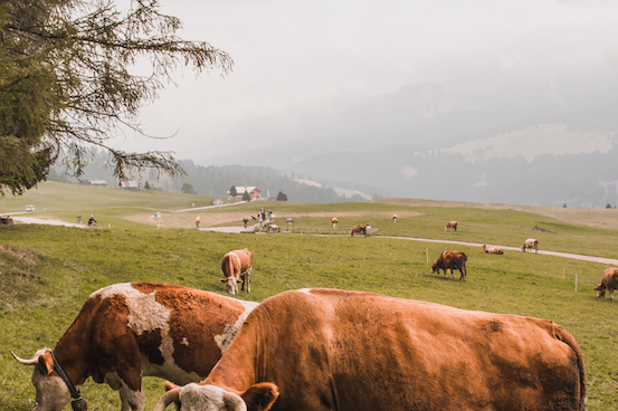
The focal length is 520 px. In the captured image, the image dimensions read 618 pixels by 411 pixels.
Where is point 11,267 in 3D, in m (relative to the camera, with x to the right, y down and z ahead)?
(-10.40, 2.20, 17.60)

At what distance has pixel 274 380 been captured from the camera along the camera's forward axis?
227 inches

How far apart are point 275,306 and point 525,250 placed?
53.7 metres

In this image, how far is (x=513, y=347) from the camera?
601 centimetres

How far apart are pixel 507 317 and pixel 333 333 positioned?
86.9 inches

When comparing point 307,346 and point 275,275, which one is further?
point 275,275

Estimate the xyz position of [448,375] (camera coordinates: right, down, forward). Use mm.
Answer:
(1535, 1898, 5694)

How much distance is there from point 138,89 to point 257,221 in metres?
60.1

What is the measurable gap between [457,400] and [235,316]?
3784 mm

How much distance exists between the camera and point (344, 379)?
5749mm

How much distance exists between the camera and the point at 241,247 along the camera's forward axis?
34910 mm

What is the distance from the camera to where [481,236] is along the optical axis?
6503 cm

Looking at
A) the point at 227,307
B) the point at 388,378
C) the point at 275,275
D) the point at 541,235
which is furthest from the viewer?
the point at 541,235

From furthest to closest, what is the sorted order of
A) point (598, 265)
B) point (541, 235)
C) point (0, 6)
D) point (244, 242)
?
1. point (541, 235)
2. point (598, 265)
3. point (244, 242)
4. point (0, 6)

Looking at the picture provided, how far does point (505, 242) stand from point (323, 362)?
195 feet

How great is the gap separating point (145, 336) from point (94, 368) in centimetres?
117

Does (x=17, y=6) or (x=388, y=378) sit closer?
(x=388, y=378)

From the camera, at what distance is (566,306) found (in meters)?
29.7

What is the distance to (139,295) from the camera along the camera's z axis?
844cm

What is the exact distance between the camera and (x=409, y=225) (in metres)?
74.9

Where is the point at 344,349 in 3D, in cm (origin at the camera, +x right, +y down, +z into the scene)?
(40, 165, 584)

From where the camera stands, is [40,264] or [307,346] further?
[40,264]

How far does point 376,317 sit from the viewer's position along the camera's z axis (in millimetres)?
6075
